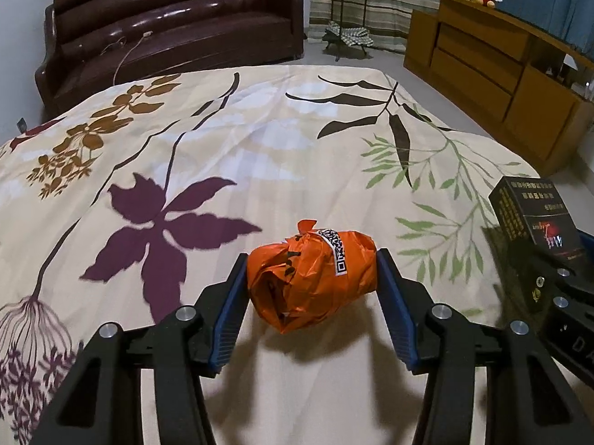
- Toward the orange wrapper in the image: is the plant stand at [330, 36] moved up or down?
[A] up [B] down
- [B] down
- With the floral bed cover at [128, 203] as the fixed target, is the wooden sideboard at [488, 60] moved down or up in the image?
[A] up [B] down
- [B] down
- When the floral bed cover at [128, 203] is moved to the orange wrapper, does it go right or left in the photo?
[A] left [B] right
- [B] right
